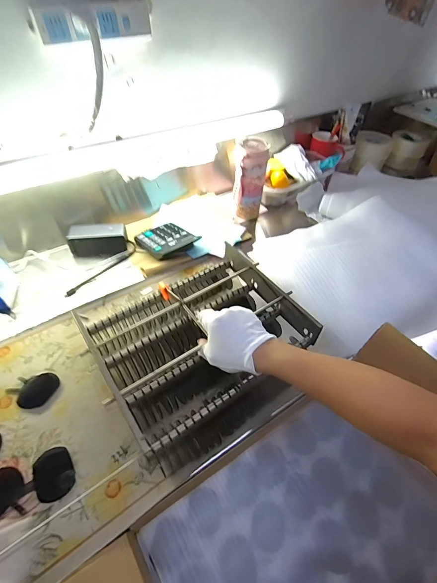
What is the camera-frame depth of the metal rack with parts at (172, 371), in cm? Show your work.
Edge pixels: (127, 422), (319, 321)
Physical size across the line of sight ≈ 36.2 cm
Size in pixels = √((319 - 127)² + (422 - 321)²) = 217 px
Focal length ≈ 310 px
Depth = focal length · physical size / size in pixels = 310 · 36.2 / 217 = 51.7 cm
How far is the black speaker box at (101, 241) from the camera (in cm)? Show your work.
Edge pixels: (66, 241), (127, 240)
Physical size across the line of sight ≈ 14.4 cm
Size in pixels = √((127 - 66)² + (241 - 240)²) = 61 px
Depth = focal length · physical size / size in pixels = 310 · 14.4 / 61 = 73.2 cm
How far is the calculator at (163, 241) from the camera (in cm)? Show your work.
Edge pixels: (134, 239), (200, 237)
Physical size across the line of sight ≈ 16.4 cm
Size in pixels = √((200 - 134)² + (239 - 237)²) = 66 px
Depth = focal length · physical size / size in pixels = 310 · 16.4 / 66 = 77.0 cm
